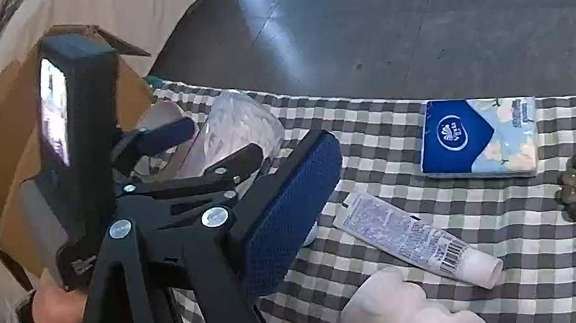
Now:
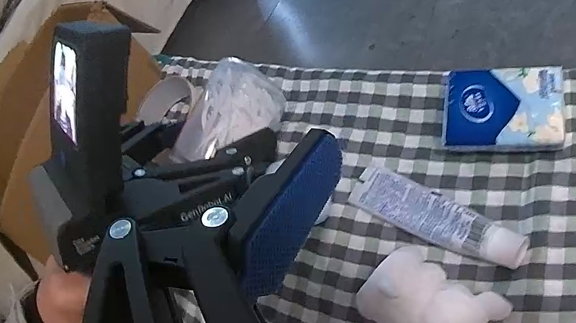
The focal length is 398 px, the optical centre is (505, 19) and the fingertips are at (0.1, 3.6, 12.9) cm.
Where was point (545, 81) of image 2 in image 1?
[518, 110]
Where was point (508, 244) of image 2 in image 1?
[483, 265]
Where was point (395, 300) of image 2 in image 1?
[378, 318]
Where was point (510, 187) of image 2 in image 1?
[485, 211]
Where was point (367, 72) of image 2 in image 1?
[350, 100]
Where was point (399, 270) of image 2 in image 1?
[381, 289]
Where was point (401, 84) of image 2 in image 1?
[382, 112]
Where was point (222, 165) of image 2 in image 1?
[213, 186]
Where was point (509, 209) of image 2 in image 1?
[485, 233]
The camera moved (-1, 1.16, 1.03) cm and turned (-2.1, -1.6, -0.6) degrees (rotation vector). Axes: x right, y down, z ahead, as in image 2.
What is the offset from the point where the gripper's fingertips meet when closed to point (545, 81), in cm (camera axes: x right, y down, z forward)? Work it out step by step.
Same point in image 1: (518, 110)
Lens distortion: small
Without the rotation = (518, 110) rotated by (2.1, 1.6, 0.6) degrees = (528, 95)
Disparity in x = 528 - 545 = -17 px
Pixels from centre = 528 - 505 = 23 px
Depth = (focal length * move right - pixels from centre * move ahead) / disparity = (398 * (-1) - 23 * 1.03) / (-17) = (-398 - 23.69) / (-17) = -421.69 / (-17) = 24.8 cm
Right of the camera = (x - centre x) * depth / focal length = (545 - 505) * 24.8 / 398 = 2.5 cm
Down from the camera = (y - centre y) * depth / focal length = (81 - 19) * 24.8 / 398 = 3.9 cm
From the fingertips = (right, down, depth) - fingertips = (2.5, 3.9, 24.8) - (0.1, 3.6, 12.9) = (2.4, 0.3, 11.9) cm
Would closing now pinch that exact spot? no
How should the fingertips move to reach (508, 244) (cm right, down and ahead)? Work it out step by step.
Same point in image 1: (483, 265)
Lens distortion: too large to triangulate
Depth by eye ≈ 18.1 cm
Right of the camera ≈ 0.1 cm
Down from the camera ≈ 11.6 cm
From the fingertips = (right, down, depth) - fingertips = (0.1, 11.6, 18.1) - (0.1, 3.6, 12.9) = (0.0, 8.0, 5.2) cm
Would closing now pinch that exact spot? no
